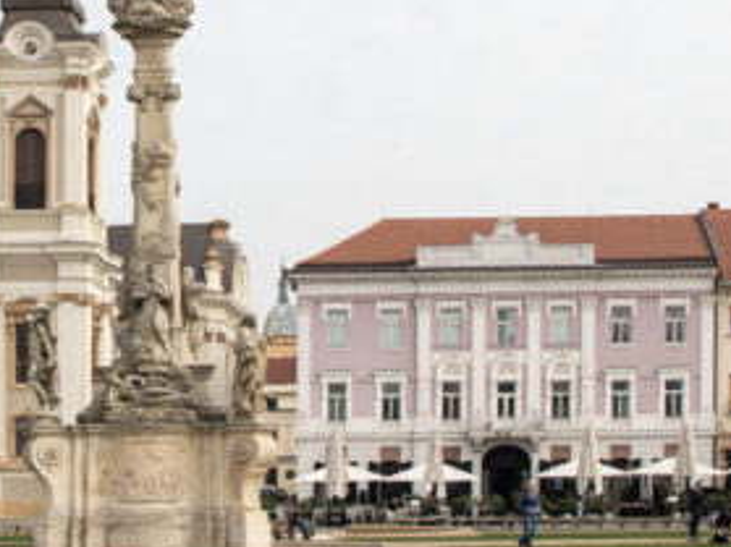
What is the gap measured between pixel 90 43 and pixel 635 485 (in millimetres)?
25855

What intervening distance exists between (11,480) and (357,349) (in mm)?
13973

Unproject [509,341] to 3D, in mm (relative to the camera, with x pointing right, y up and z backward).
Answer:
(5108, -2416, -74734)

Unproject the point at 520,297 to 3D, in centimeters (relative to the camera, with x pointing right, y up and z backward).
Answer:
(548, -83, -7463)

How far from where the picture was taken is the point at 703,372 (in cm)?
7392

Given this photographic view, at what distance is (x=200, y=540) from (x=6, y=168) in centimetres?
5515

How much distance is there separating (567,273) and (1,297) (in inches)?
847

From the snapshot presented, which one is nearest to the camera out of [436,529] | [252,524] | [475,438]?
[252,524]

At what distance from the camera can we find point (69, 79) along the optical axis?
7769cm

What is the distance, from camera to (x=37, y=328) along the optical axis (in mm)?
27517

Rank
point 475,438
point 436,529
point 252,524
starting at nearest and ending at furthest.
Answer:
1. point 252,524
2. point 436,529
3. point 475,438

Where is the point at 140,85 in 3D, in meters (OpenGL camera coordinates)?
(-2.93, 2.45, -26.73)

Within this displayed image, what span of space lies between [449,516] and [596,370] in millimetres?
17786

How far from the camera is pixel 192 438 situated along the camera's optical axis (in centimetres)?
2559

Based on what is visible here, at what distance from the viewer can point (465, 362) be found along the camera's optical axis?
74.6 metres

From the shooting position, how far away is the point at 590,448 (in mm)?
59569

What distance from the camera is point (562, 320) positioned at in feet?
245

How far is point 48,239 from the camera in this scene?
3074 inches

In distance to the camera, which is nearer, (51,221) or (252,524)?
(252,524)

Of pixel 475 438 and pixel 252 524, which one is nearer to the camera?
pixel 252 524

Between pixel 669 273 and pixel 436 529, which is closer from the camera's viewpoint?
pixel 436 529

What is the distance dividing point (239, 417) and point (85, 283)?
53.3 m

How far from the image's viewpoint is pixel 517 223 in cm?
7785
